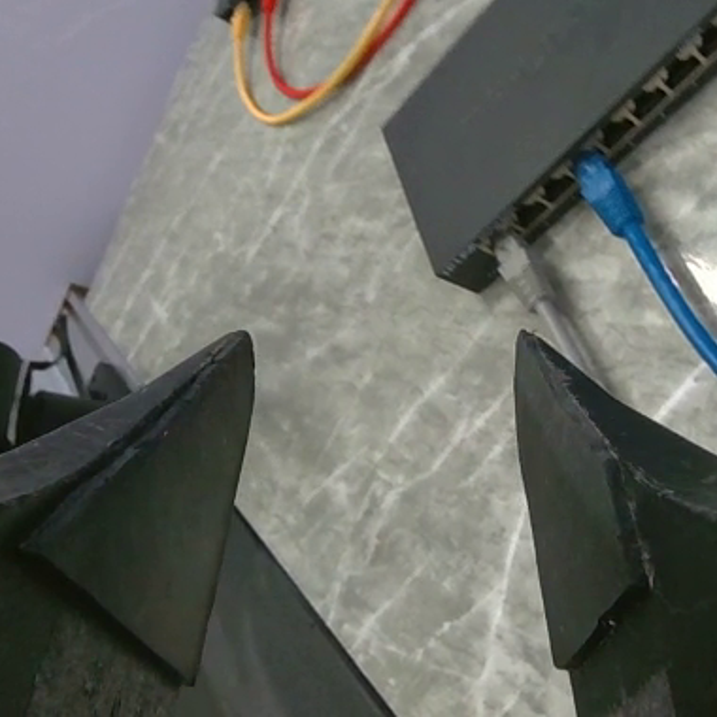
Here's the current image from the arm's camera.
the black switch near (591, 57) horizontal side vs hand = right
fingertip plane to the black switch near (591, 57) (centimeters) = 15
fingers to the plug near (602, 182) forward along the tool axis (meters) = 0.10
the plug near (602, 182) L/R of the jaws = right
